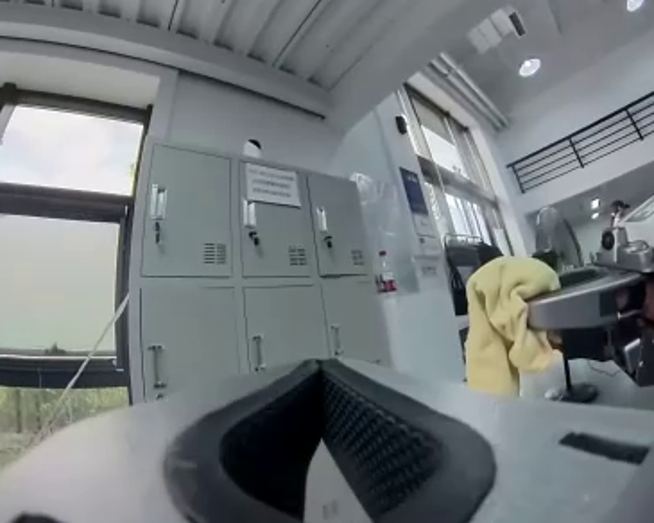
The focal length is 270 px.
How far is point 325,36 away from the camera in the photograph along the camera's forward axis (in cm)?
143.7

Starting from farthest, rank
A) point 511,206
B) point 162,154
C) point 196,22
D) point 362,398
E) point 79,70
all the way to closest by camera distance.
point 511,206, point 196,22, point 79,70, point 162,154, point 362,398

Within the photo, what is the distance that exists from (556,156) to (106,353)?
751.9 centimetres

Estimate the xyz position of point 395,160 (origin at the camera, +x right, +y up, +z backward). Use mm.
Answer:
(655, 950, -2418)

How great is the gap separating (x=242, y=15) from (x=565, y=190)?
6455 millimetres

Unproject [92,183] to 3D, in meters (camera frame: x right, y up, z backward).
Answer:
(-1.309, 0.404, -1.169)

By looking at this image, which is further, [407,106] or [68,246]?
[407,106]

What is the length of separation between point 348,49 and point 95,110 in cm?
173.5

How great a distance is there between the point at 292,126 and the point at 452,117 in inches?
195.64

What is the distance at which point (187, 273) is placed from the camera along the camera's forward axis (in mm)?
716

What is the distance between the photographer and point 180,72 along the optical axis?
1.271m

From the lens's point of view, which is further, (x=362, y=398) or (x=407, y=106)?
(x=407, y=106)

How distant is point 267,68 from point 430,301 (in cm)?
178.7

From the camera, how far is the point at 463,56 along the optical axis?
13.209 feet

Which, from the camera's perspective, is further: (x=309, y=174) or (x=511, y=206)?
(x=511, y=206)

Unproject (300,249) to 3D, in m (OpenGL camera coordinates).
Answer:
(-0.097, 0.041, -0.971)

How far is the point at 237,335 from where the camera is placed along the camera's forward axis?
76.4 cm

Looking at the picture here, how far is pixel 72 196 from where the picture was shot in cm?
104.2

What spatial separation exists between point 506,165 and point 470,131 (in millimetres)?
1219

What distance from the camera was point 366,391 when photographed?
92mm

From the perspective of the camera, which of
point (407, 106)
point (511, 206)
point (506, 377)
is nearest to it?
point (506, 377)

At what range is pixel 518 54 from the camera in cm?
394.6

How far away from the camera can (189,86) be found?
1.298 metres
